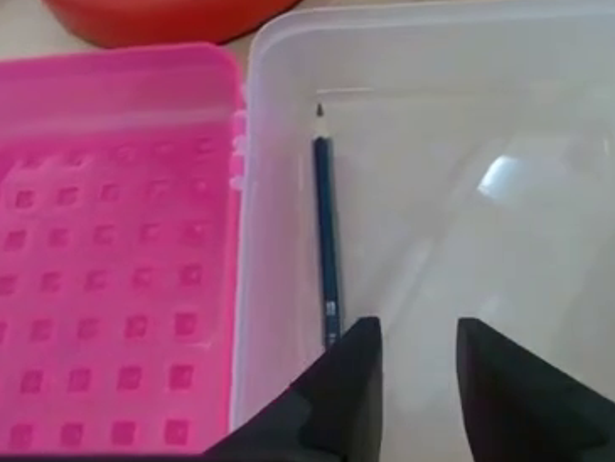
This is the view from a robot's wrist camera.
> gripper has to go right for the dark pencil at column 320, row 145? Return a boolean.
false
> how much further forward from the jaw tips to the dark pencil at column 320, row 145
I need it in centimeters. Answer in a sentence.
The gripper's remaining advance to be level with the dark pencil at column 320, row 145 is 9.6 centimeters.
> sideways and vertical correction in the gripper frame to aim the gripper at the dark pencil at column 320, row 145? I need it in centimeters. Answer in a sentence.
To center the dark pencil at column 320, row 145 on the tool axis, the gripper moves 2.8 centimeters to the left and 2.4 centimeters up.
